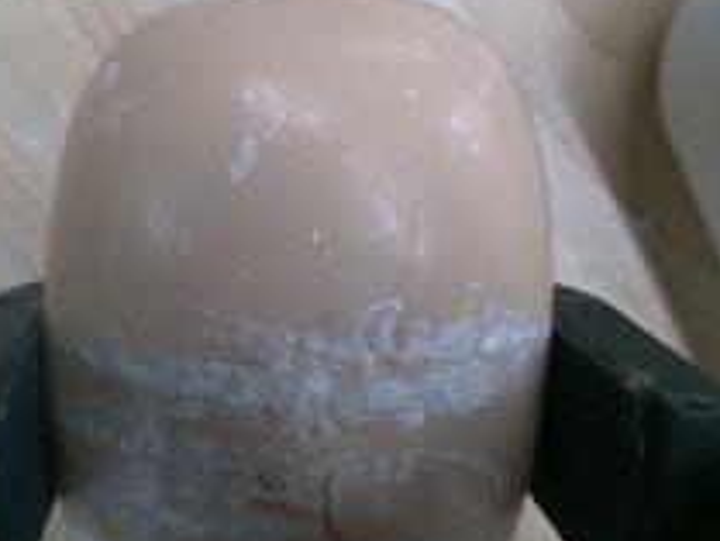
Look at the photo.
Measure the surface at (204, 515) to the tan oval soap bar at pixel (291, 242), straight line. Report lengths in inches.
1.2 inches
